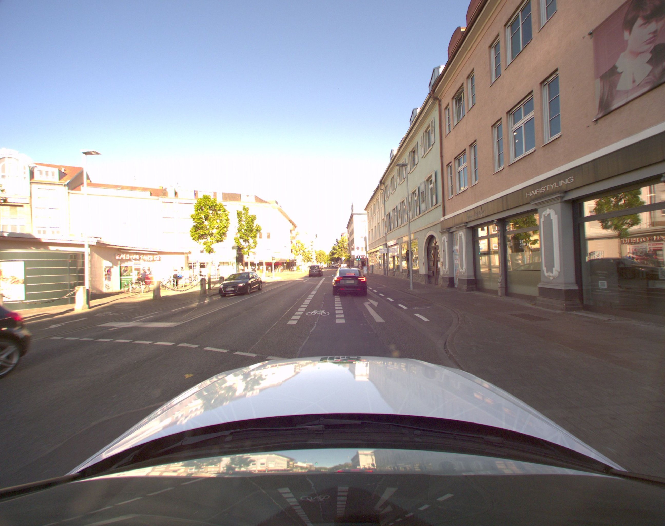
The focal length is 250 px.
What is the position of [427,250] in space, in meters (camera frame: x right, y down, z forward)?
(6.38, -0.75, 17.67)

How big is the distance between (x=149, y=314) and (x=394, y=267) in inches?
919

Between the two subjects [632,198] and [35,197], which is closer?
[632,198]

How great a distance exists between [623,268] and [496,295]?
3.51 m

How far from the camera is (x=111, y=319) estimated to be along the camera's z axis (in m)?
9.42

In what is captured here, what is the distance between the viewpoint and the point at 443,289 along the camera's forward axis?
42.6 ft

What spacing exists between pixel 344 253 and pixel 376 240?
3999 cm

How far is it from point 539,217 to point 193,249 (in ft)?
192

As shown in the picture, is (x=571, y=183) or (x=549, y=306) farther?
(x=549, y=306)

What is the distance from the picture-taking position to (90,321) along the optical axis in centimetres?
909

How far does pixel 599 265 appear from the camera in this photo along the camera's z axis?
20.9 feet

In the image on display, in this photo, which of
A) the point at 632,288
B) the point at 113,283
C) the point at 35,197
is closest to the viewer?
the point at 632,288

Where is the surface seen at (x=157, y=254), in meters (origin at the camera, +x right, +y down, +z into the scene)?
(-18.82, -0.77, 26.03)

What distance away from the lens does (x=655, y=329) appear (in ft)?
15.4

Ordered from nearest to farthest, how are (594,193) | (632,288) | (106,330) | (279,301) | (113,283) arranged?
(594,193) < (632,288) < (106,330) < (279,301) < (113,283)

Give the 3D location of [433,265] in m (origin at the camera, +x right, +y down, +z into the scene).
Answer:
(6.49, 0.30, 16.71)

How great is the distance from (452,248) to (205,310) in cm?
1250

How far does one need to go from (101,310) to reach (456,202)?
700 inches

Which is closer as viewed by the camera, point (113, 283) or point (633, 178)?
point (633, 178)

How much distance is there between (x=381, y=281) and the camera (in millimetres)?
21408

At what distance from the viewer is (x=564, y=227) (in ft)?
22.9

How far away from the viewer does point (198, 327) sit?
6662 mm

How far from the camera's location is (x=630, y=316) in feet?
18.7
